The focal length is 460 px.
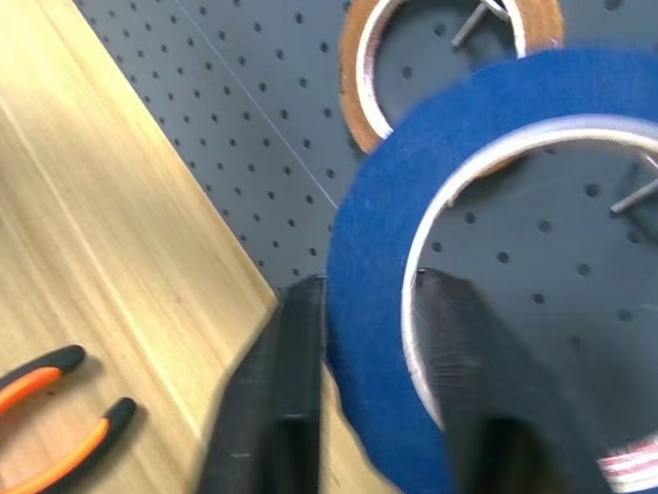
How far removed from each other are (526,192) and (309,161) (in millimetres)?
121

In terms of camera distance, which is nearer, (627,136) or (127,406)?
(627,136)

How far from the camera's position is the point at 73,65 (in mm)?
342

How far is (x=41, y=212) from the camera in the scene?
27.0 cm

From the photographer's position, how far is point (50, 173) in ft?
0.94

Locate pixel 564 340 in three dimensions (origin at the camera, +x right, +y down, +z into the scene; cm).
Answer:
(10.3, 4.1, 20.0)

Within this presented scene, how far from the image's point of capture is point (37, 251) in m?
0.26

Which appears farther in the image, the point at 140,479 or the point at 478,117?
the point at 140,479

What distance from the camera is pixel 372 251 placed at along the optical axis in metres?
0.09

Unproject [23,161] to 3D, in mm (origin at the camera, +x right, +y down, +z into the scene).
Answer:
(-189, -53, 283)

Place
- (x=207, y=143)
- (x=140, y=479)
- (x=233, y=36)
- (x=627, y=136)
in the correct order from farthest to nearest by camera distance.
(x=207, y=143), (x=233, y=36), (x=140, y=479), (x=627, y=136)

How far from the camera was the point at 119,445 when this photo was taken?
8.80 inches

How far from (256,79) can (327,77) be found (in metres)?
0.05

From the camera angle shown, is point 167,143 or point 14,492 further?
point 167,143

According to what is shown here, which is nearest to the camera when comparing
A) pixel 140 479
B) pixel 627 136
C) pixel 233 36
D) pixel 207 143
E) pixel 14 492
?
pixel 627 136

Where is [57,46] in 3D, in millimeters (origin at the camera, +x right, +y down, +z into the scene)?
(-205, -152, 344)

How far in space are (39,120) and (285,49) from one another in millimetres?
181

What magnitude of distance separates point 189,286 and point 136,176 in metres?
0.09

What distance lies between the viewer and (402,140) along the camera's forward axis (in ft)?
0.30

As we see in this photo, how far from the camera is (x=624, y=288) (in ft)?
0.59

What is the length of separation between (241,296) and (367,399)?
0.736ft

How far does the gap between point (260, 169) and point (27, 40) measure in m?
0.21

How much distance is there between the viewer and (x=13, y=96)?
30.4 cm
